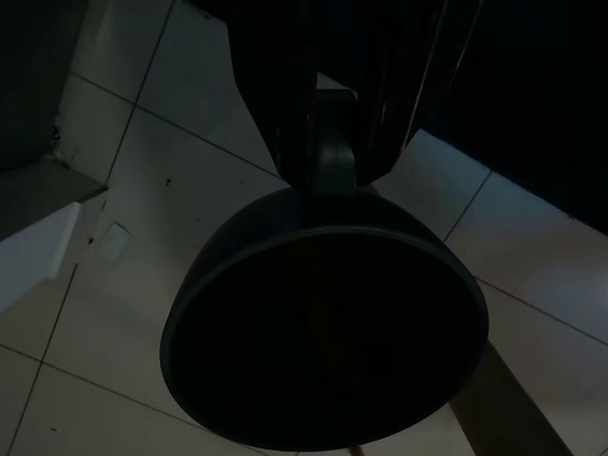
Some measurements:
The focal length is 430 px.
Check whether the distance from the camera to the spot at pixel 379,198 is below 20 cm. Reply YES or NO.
YES
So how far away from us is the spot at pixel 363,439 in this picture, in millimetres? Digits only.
131
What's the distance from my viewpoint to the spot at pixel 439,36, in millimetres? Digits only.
65
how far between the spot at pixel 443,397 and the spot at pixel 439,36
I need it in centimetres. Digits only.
10
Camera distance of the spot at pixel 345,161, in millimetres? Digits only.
87
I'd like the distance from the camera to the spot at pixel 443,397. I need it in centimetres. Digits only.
12
